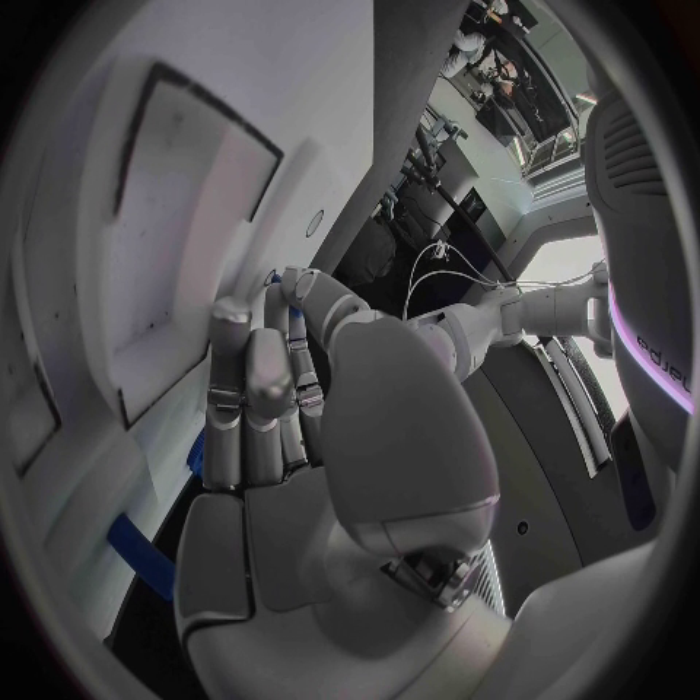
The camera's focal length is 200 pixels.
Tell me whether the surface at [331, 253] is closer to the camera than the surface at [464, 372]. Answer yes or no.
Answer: No
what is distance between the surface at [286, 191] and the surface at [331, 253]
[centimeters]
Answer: 31.6 centimeters
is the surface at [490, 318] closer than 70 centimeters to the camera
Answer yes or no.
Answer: Yes
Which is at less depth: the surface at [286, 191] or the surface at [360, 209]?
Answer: The surface at [286, 191]
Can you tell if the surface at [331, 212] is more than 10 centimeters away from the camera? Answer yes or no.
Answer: Yes
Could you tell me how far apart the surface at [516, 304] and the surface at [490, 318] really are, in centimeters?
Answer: 8.8 centimeters
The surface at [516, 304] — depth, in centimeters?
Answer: 34.2 centimeters
